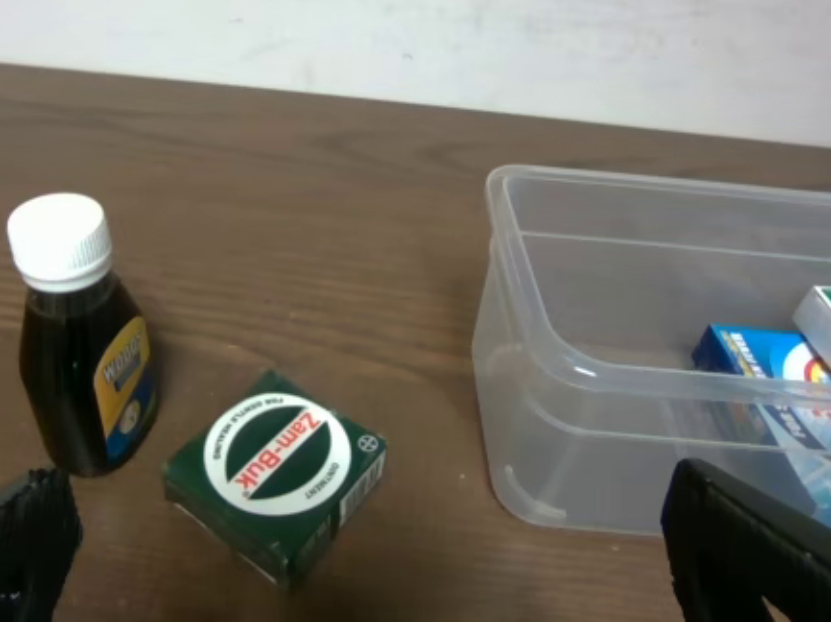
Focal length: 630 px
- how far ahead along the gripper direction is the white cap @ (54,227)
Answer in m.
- Around 0.116 m to go.
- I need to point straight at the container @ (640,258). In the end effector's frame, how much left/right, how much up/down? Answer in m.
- Shift 0.142 m right and 0.055 m down.
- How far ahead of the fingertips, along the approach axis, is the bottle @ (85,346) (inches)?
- The bottle @ (85,346) is 4.4 in ahead.
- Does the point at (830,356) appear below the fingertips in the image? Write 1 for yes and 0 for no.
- 0.
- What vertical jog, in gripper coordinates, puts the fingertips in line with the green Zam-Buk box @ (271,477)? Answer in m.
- It's 0.095 m down.
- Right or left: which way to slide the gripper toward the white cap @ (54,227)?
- Hmm, left.
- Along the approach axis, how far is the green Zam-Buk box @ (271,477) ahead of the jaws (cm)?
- 10.4 cm more.
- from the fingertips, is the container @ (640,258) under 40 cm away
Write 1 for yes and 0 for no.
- 1
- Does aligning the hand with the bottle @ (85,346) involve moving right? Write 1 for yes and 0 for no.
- 0
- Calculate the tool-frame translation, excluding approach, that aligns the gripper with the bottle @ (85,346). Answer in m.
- Go 0.093 m left and 0.044 m down.
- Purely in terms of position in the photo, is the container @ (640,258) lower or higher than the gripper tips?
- In the photo, the container @ (640,258) appears higher than the gripper tips.
